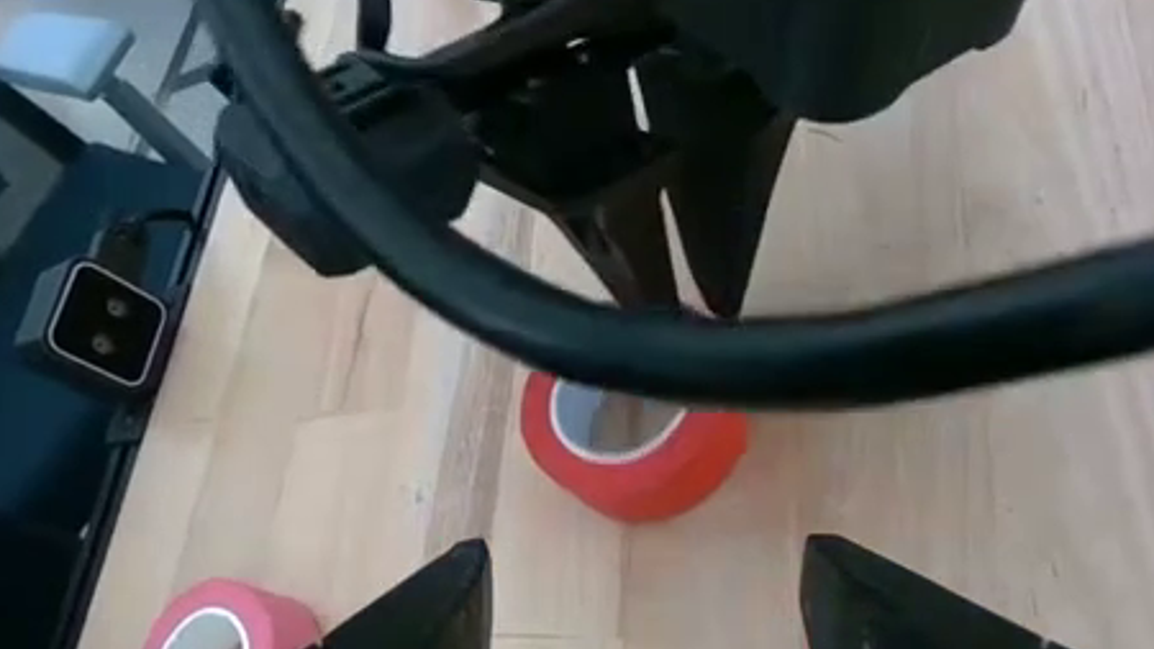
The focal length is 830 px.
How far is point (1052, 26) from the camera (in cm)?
24.2
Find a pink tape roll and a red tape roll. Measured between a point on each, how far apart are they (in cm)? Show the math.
Pink tape roll: at (229, 616), depth ≈ 26.2 cm
Red tape roll: at (650, 483), depth ≈ 22.0 cm
Gap in the image plane ≈ 13.6 cm
Depth gap = 26.2 − 22.0 = 4.2 cm
Straight-line distance = √(gap in the image plane² + depth gap²) = √(13.6² + 4.2²) = 14.2 cm
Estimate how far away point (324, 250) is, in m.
0.136
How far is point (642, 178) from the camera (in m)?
0.170
